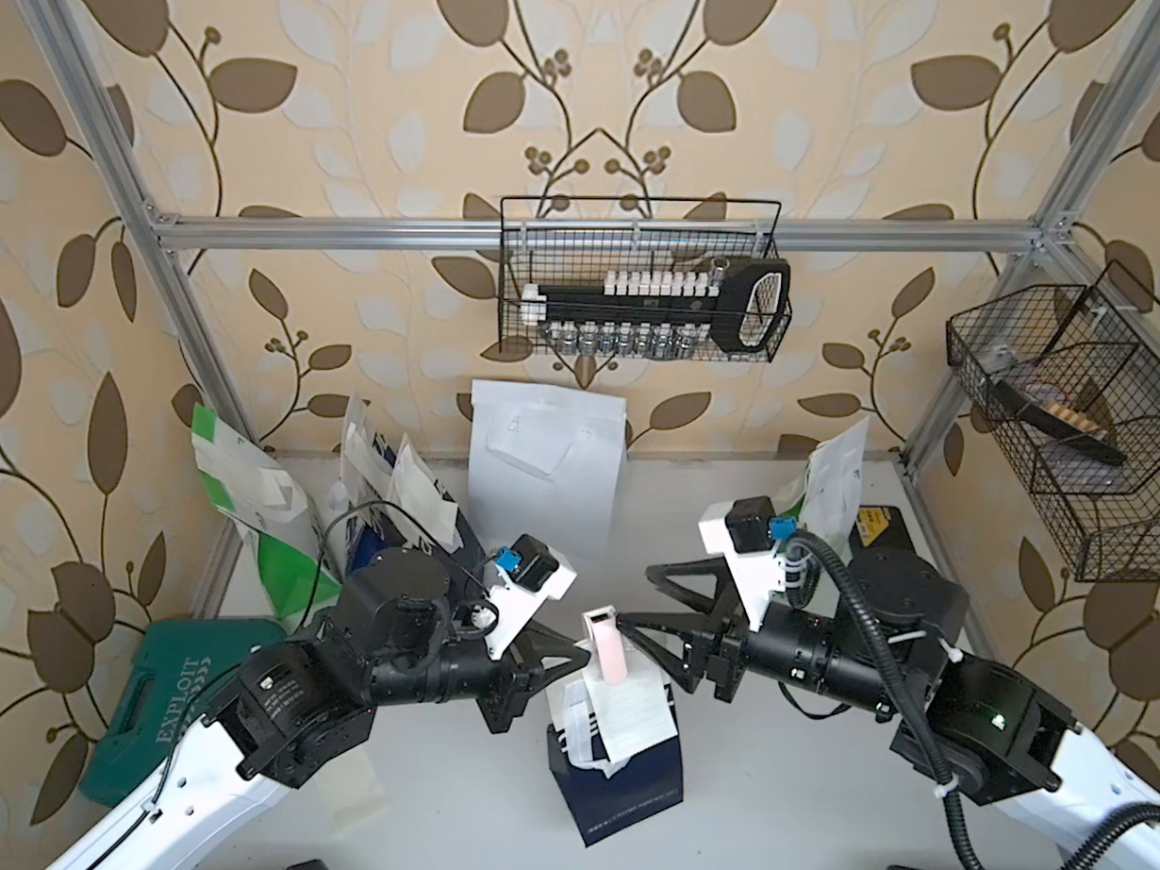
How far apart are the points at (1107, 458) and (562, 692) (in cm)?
66.2
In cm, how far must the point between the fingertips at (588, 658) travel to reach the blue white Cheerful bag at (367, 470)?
45.4
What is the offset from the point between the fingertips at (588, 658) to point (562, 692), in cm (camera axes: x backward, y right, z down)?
-0.9, -2.3, 3.2
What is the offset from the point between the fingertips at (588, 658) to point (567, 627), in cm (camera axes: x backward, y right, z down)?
2.0, -2.0, -2.9
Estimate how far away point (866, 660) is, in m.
0.447
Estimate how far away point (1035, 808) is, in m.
0.424
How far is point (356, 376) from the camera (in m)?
1.139
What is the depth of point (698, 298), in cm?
84.9
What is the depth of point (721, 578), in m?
0.564
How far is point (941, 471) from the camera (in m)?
1.193
